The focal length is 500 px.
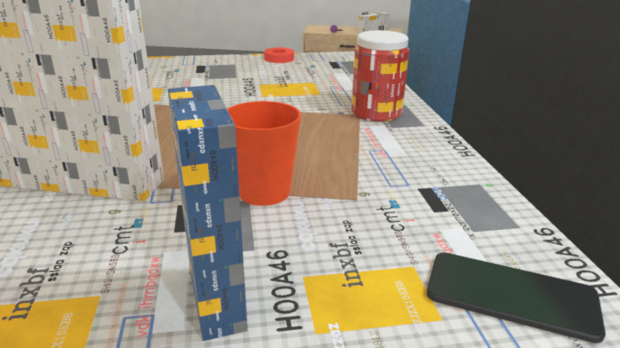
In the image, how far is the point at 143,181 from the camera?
0.597 meters

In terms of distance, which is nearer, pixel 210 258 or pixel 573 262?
pixel 210 258

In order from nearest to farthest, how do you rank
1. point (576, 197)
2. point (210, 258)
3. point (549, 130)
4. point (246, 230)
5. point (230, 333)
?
point (210, 258)
point (230, 333)
point (246, 230)
point (576, 197)
point (549, 130)

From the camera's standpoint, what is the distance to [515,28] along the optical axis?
106.6 centimetres

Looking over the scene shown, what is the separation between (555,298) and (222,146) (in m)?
0.332

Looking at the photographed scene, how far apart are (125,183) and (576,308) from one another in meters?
0.494

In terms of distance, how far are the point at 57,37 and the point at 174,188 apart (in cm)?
21.8

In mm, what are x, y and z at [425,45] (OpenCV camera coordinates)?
(609, -674, 2622)

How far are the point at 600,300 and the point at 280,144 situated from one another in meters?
0.351

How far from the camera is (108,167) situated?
0.590 metres

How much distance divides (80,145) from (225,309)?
0.994ft

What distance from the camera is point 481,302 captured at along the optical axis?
448 mm

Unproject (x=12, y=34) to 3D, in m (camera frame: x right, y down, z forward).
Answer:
(-0.315, -0.149, 0.530)

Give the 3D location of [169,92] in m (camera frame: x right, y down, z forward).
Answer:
(-0.109, -0.063, 0.388)

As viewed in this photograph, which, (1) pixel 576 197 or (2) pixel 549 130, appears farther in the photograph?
(2) pixel 549 130

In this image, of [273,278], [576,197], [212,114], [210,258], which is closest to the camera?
[212,114]

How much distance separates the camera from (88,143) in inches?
22.78

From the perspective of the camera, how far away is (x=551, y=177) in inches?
38.43

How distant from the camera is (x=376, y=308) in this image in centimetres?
45.1

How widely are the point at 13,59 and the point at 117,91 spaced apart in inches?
4.75

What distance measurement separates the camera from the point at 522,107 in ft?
3.482

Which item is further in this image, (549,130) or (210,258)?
(549,130)

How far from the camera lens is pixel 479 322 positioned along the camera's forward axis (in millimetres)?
437
